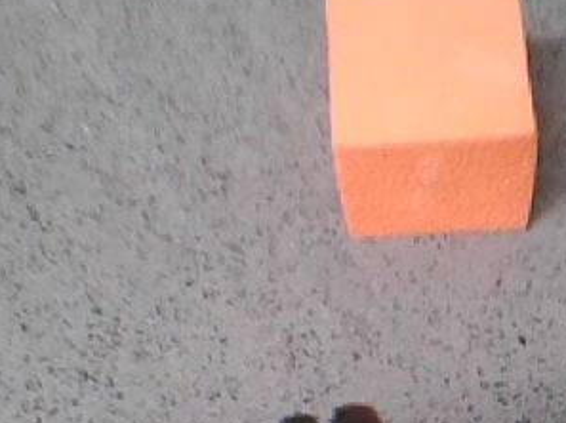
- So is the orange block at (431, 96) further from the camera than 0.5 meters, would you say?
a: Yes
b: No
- b
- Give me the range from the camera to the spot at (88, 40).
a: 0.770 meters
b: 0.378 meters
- b
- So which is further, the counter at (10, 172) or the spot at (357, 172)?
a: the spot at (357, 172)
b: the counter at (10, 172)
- b
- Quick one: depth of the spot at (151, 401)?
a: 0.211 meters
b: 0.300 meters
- b
